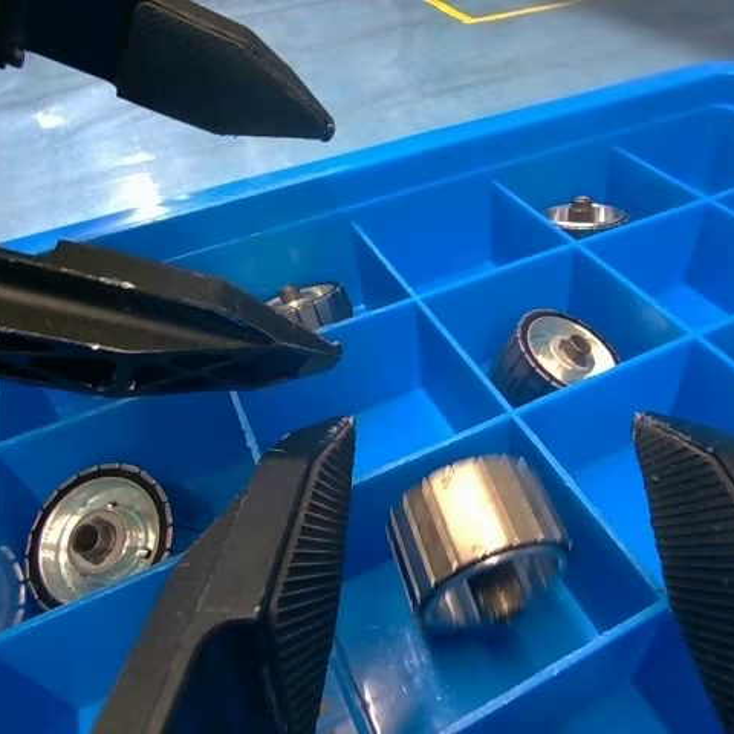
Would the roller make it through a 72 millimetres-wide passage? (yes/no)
yes
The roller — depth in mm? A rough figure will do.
124 millimetres
